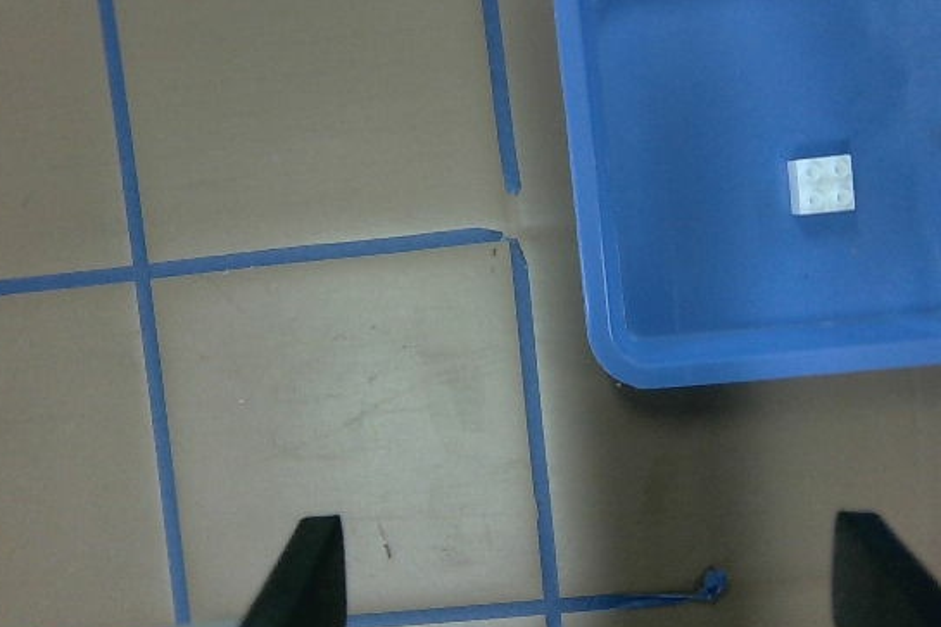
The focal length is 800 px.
(1) Given the gripper's current pointing direction, how far ahead of the fingertips is the blue tray near 736,45?
Solution: ~0.347 metres
(2) I'm trying to aim at the blue tray near 736,45 — tell me the sideways and up/down shift.
Solution: right 0.110 metres / up 0.135 metres
